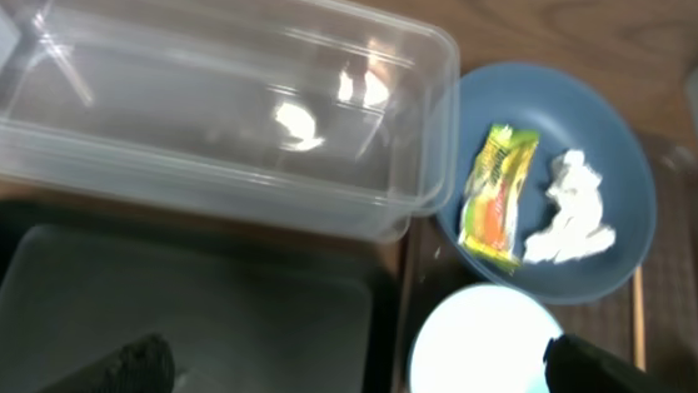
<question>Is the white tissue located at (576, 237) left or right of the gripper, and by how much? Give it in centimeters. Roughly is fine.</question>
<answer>18 cm to the right</answer>
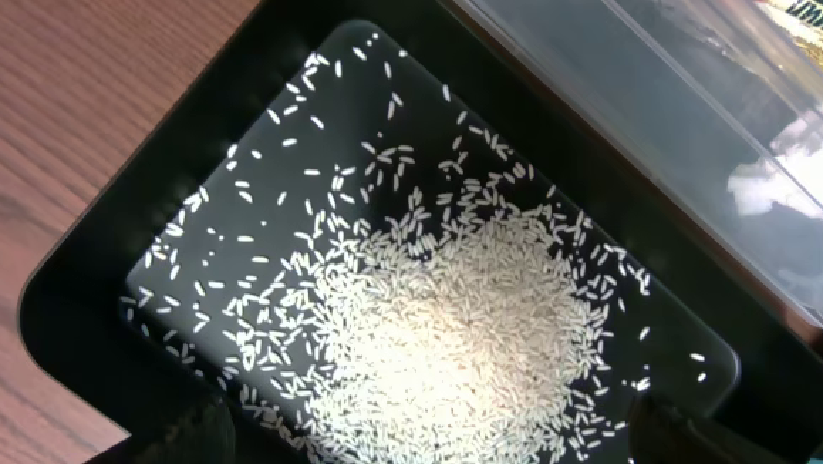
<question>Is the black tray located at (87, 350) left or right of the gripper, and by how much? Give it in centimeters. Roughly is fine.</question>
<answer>14 cm to the left</answer>
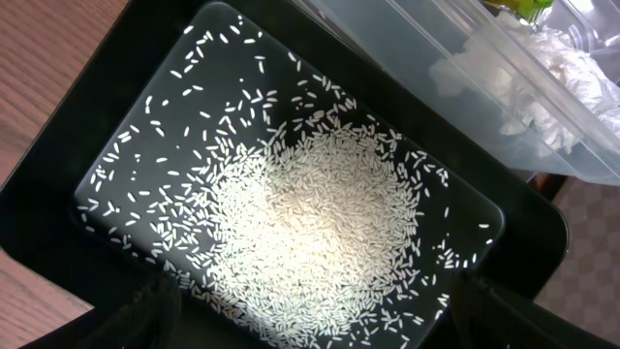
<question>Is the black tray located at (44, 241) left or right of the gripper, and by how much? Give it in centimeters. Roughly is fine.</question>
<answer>15 cm to the left</answer>
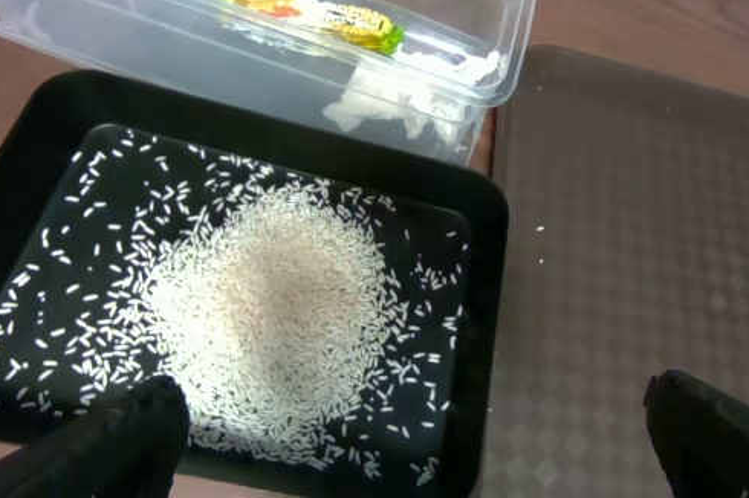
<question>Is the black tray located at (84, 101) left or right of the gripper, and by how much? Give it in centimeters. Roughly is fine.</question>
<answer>19 cm to the left</answer>
